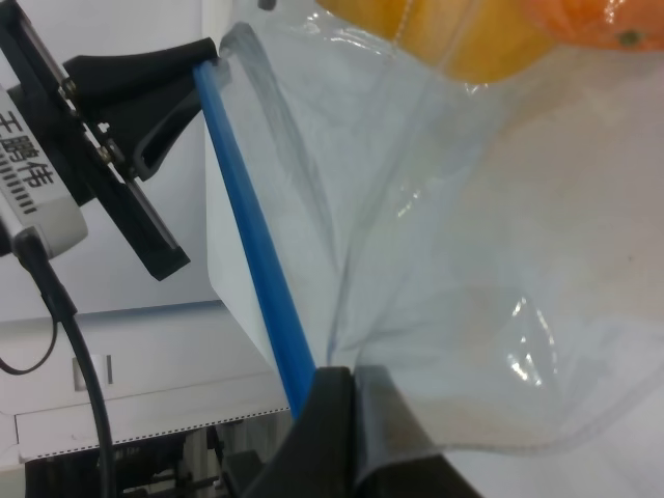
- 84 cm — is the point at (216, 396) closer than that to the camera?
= No.
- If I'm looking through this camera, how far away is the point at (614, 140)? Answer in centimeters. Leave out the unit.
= 20.3
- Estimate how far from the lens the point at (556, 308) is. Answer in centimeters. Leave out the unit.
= 22.8
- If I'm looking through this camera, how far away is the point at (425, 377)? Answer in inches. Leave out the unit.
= 11.4
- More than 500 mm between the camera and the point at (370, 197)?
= No.
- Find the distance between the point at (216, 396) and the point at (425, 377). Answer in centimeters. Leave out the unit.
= 115.0
